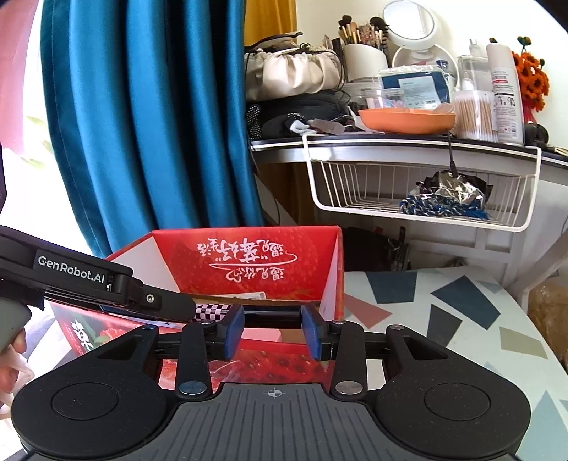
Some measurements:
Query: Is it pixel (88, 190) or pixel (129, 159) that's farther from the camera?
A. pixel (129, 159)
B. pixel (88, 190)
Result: B
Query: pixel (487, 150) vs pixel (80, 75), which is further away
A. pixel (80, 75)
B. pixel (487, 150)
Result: A
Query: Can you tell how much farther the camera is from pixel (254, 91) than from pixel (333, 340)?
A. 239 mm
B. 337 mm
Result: B
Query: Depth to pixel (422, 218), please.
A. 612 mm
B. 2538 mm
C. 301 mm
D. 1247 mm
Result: C
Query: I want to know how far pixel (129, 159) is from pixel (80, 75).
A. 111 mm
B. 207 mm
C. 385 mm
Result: B
